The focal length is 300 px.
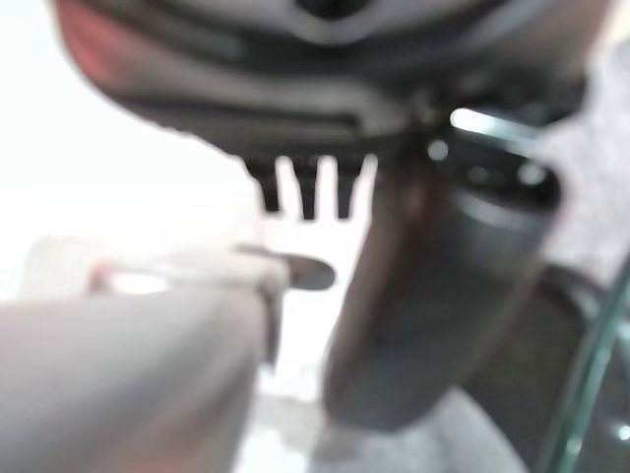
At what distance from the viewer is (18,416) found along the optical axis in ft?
0.201

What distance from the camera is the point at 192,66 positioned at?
0.043 m

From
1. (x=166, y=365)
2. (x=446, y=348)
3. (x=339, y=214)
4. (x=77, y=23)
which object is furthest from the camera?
(x=339, y=214)

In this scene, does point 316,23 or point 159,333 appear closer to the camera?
point 316,23

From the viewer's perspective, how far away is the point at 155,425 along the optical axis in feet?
0.266

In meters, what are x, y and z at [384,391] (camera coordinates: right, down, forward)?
(0.014, 0.036, 0.076)

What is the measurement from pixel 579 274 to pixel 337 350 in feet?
0.614

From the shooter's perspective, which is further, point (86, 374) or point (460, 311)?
point (86, 374)

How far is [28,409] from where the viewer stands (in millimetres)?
64

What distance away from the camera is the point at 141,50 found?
0.042 meters

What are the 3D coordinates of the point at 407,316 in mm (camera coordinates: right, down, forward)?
(16, 14, 60)

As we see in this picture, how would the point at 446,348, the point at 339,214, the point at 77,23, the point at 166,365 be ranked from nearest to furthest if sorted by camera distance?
the point at 77,23
the point at 446,348
the point at 166,365
the point at 339,214

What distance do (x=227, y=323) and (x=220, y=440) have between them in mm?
42

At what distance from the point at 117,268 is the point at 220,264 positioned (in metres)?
0.056

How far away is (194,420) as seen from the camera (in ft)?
0.299

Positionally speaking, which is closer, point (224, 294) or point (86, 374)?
point (86, 374)

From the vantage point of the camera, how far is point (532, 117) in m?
0.048

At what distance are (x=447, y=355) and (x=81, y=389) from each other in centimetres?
8.7

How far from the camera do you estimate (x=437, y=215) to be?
0.159 ft

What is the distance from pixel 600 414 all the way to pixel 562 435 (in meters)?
0.026

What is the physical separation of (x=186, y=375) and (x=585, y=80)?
0.119 metres

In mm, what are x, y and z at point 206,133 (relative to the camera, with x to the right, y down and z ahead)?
(-23, -22, 57)

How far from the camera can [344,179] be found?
0.151 meters
